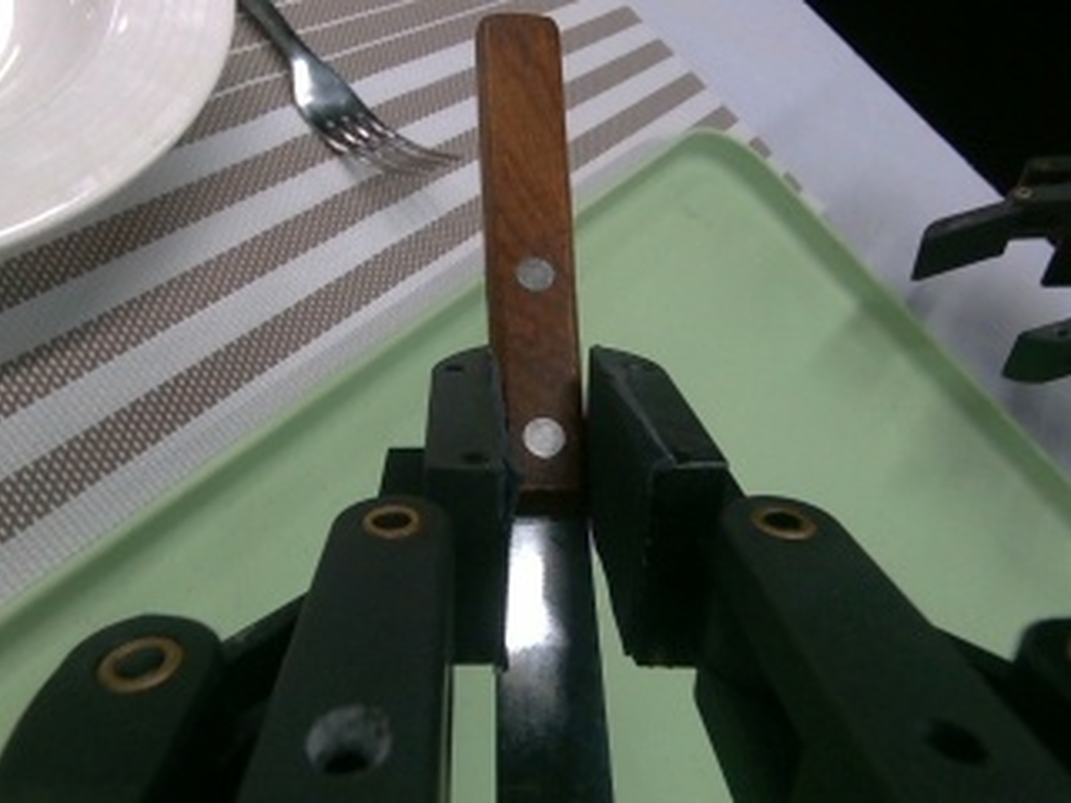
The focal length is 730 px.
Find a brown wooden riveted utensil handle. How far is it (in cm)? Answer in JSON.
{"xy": [520, 45], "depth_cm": 11.9}
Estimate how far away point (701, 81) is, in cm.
35.2
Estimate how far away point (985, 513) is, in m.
0.29
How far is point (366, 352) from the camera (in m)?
0.19
